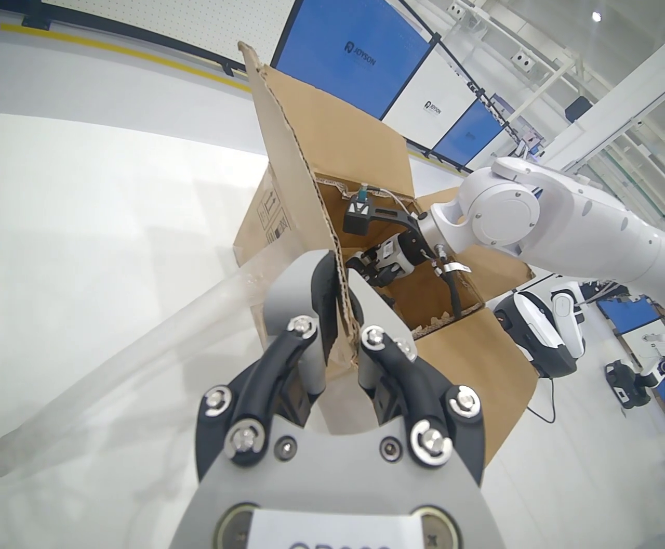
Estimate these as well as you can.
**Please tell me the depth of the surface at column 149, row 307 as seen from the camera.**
0.28 meters

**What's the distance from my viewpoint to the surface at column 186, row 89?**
1.55 meters

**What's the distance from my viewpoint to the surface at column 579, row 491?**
1.48 meters

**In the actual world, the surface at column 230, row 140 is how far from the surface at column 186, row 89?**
0.49 meters

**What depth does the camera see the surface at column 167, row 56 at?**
1.61 meters

